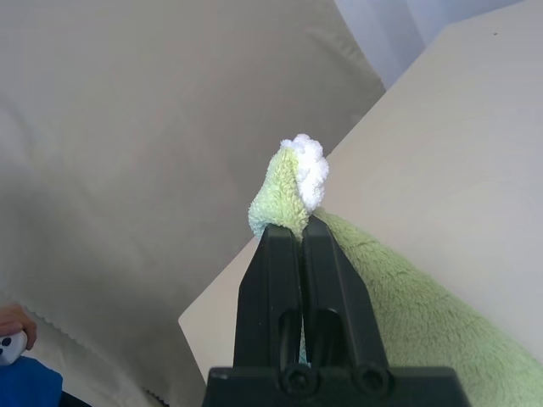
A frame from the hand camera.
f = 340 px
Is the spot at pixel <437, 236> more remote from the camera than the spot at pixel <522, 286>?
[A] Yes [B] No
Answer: A
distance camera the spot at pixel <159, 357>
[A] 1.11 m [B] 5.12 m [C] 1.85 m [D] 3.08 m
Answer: A
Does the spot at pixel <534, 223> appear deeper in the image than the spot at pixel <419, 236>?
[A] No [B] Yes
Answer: A
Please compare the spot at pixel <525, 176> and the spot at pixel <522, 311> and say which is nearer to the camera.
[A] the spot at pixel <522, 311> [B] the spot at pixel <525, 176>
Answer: A
